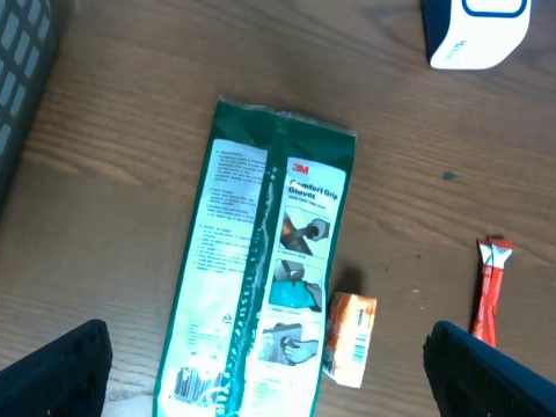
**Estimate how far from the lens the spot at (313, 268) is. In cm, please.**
33.4 centimetres from the camera.

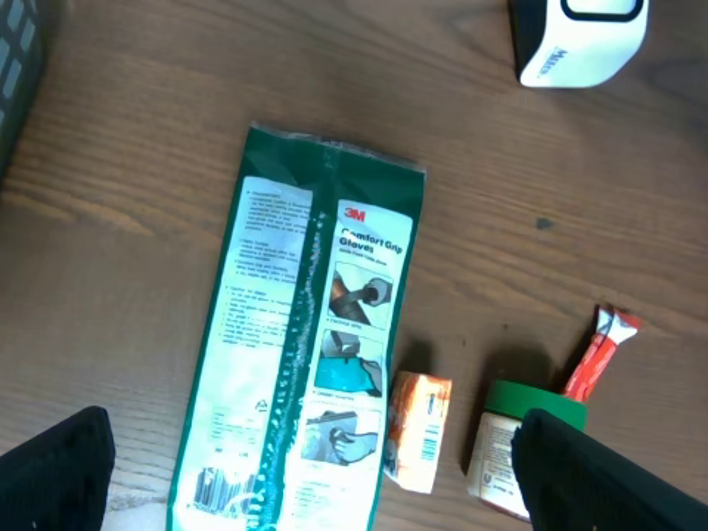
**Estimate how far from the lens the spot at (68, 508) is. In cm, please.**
8.0 centimetres from the camera.

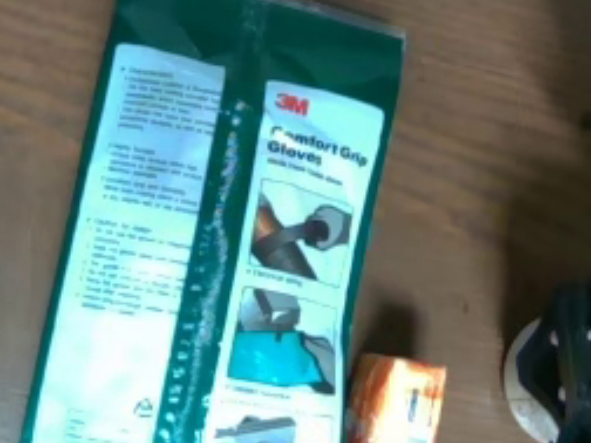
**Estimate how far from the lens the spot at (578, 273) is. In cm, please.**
41.4 centimetres from the camera.

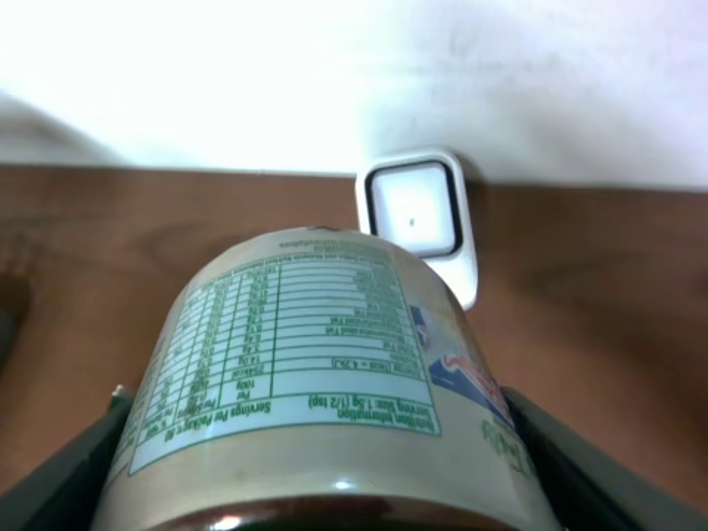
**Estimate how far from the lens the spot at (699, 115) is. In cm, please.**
38.1 centimetres from the camera.

